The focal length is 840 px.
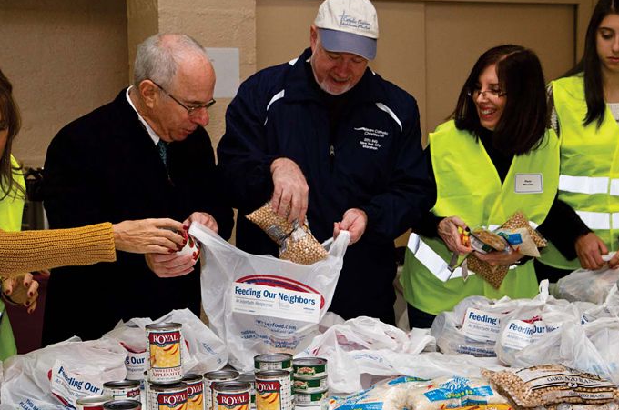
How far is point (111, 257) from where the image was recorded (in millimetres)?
2173

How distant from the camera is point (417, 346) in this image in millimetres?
2369

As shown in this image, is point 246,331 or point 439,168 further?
point 439,168

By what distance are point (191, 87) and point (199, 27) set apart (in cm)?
214

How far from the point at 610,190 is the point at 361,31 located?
3.76ft

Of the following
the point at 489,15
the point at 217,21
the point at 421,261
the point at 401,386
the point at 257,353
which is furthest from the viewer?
the point at 489,15

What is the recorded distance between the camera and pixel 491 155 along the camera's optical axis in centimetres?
302

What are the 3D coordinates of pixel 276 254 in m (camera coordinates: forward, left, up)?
(2.83, 0.11, -0.17)

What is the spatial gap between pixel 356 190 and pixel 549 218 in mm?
801

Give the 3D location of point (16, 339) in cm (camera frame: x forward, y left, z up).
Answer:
(363, 129, -59)

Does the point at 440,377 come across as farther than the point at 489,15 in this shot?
No

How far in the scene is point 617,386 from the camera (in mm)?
2122

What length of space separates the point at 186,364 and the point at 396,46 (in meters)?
3.74

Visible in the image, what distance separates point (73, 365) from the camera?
2.13m

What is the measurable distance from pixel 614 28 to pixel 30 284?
7.41ft

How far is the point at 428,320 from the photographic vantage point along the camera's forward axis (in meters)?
2.98

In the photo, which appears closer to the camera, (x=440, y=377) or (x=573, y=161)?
(x=440, y=377)

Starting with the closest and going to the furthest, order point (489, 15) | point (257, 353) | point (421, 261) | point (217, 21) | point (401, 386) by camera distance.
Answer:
1. point (401, 386)
2. point (257, 353)
3. point (421, 261)
4. point (217, 21)
5. point (489, 15)

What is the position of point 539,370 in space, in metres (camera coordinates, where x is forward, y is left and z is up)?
(2.04, -0.56, -0.40)

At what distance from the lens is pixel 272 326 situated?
236 cm

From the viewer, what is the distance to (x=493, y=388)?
2.01 meters

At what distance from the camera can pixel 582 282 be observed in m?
2.89

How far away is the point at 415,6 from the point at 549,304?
11.3 feet
